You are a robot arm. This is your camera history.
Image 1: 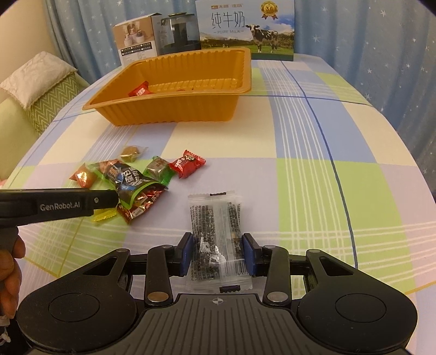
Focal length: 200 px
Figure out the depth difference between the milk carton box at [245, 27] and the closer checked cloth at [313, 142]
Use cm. 18.9 cm.
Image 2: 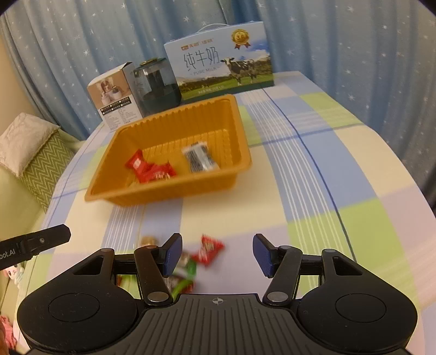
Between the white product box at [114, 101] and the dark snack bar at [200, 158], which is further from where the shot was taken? The white product box.
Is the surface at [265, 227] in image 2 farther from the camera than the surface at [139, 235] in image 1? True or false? True.
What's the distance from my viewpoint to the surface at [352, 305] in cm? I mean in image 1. 4.5 cm.
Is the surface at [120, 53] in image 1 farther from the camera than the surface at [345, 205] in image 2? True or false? True.
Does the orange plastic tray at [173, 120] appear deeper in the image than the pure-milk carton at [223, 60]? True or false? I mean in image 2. False.
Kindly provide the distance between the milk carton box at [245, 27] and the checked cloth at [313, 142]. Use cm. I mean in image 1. 43.8 cm.
